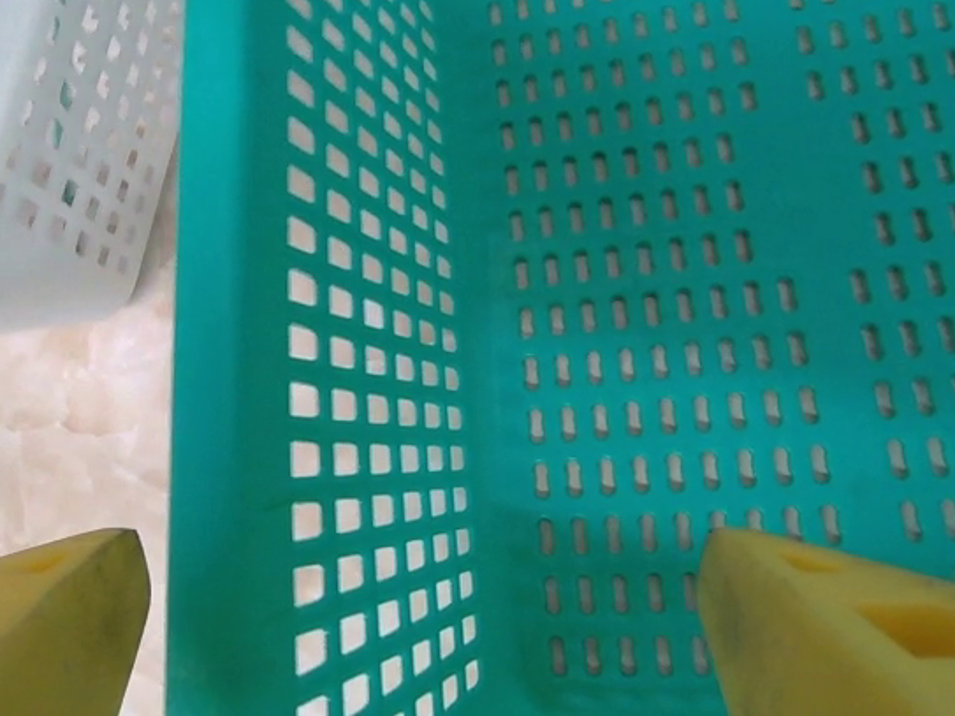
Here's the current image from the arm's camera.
Q1. Along the viewing direction, how far away is the teal basket at <312, 312> (inches)? Round it.
A1. 5 inches

Q2. wrist camera: gripper needs up or down to point at the teal basket at <312, 312>?
A2. Up

